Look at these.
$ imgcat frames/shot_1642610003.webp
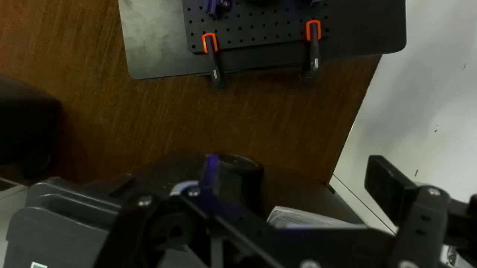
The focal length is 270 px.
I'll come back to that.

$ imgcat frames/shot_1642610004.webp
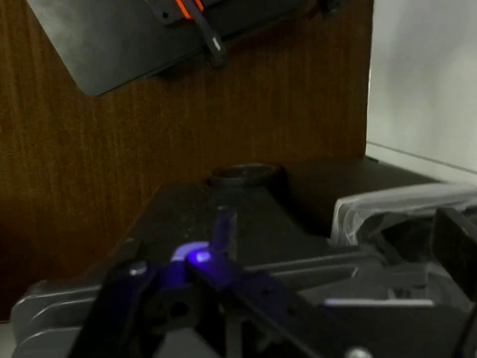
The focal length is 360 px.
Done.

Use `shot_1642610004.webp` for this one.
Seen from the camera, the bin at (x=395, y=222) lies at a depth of 0.739 metres.
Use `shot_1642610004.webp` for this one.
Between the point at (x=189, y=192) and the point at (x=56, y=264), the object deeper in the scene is the point at (x=56, y=264).
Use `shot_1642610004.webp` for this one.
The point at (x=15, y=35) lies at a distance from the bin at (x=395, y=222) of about 1.539 metres.
